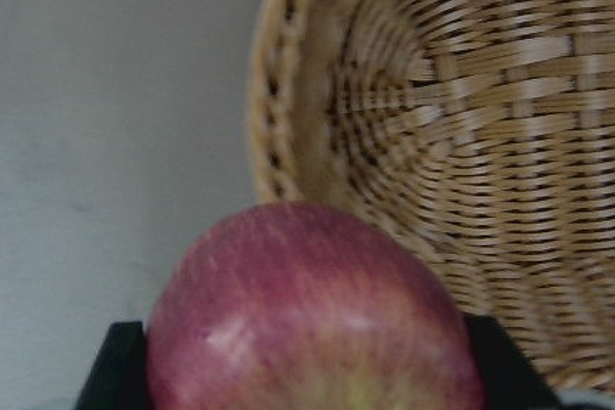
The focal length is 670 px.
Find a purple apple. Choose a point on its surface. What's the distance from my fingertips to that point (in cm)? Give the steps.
Where the fingertips would meet: pixel (300, 347), depth ≈ 16.0 cm
Purple apple: pixel (300, 334), depth ≈ 12.3 cm
Ahead = object depth - fingertip depth = 12.3 - 16.0 = -3.7 cm
Right of the fingertips ≈ -0.3 cm
Down from the fingertips ≈ -1.6 cm
Total distance = sqrt(ahead^2 + right^2 + down^2) = sqrt((-3.7)^2 + (-0.3)^2 + (-1.6)^2) = 4.0 cm
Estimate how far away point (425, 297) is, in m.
0.133
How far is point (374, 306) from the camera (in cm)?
12.7
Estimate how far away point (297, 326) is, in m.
0.123
